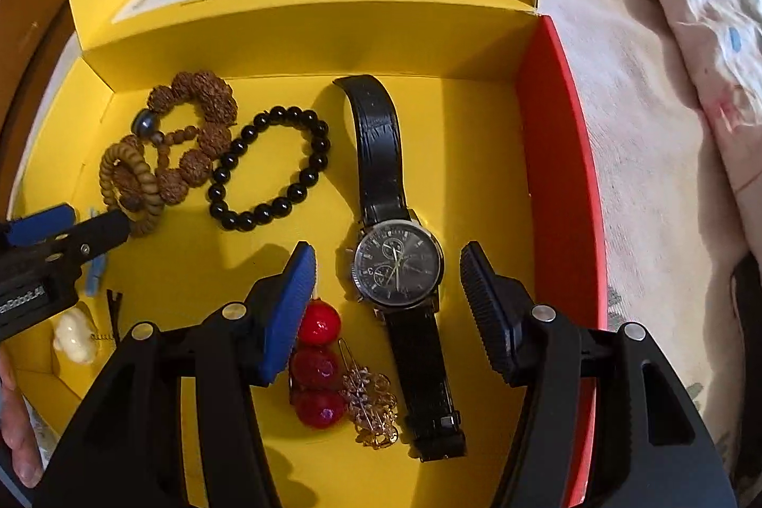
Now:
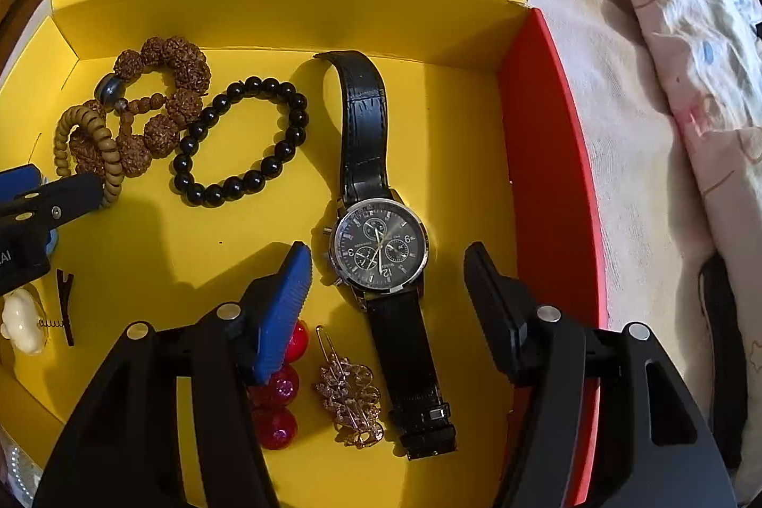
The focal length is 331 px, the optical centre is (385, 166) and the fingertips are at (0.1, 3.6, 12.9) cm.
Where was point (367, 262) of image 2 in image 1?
[386, 279]
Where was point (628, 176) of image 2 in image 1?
[656, 179]
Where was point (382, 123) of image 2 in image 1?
[395, 147]
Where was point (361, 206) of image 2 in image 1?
[380, 228]
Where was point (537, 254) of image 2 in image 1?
[550, 268]
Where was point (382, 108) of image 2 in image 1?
[395, 133]
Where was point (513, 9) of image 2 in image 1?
[523, 18]
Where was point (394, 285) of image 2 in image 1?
[411, 300]
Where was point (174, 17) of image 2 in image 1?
[199, 51]
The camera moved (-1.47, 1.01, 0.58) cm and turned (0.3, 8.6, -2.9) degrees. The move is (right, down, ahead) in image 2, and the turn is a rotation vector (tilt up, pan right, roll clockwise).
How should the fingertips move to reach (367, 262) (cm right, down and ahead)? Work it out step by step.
Same point in image 1: (386, 279)
Lens distortion: small
Corrected for the turn = (386, 279) rotated by (-0.3, -8.6, 2.9) degrees = (330, 281)
Parallax in x = 330 − 367 = -37 px
Pixels from centre = 330 − 385 = -55 px
Depth = (focal length × move right − pixels from centre × move ahead) ÷ parallax = (331 × (-1.47) − (-55) × 0.58) ÷ (-37) = (-486.57 − (-31.9)) ÷ (-37) = -454.67 ÷ (-37) = 12.3 cm
Right of the camera = (x − centre x) × depth ÷ focal length = (367 − 385) × 12.3 ÷ 331 = -0.7 cm
Down from the camera = (y − centre y) × depth ÷ focal length = (262 − 166) × 12.3 ÷ 331 = 3.6 cm
Offset = (right, down, depth) − fingertips = (-0.7, 3.6, 12.3) − (0.1, 3.6, 12.9) = (-0.8, 0.0, -0.6) cm
Would the fingertips close on that exact spot? yes
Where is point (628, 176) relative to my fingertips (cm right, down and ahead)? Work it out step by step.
Same point in image 1: (656, 179)
Lens distortion: too large to triangulate
Depth by eye ≈ 16.7 cm
Right of the camera ≈ 15.3 cm
Down from the camera ≈ 0.6 cm
Offset = (right, down, depth) − fingertips = (15.3, 0.6, 16.7) − (0.1, 3.6, 12.9) = (15.2, -3.0, 3.8) cm
Would the fingertips close on that exact spot? no
